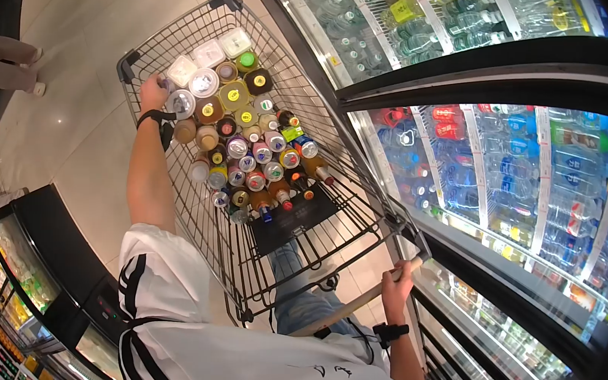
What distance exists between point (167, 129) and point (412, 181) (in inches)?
41.54

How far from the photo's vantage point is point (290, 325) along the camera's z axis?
0.577m

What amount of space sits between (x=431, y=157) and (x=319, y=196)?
20.17 inches

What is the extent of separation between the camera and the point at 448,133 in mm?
712

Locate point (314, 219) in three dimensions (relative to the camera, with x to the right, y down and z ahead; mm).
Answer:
(31, 84, 661)

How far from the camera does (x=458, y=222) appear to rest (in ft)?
2.907

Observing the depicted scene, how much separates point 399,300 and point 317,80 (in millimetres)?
911

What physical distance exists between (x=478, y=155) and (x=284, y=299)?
712 mm

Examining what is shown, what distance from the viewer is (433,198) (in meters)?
1.052

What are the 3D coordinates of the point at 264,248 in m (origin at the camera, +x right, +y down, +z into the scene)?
(-0.108, 0.164, 0.632)

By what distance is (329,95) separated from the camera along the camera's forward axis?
0.992m

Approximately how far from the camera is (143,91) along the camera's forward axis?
1.345 ft

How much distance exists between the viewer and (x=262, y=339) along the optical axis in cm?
23.5

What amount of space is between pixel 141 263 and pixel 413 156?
1.008 m

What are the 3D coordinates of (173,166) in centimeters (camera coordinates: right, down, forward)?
(-33.9, -6.0, 53.8)

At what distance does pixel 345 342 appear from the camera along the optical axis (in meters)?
0.439

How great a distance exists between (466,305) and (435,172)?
3.193ft

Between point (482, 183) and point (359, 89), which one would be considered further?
point (359, 89)

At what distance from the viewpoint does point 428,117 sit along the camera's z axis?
0.800 meters
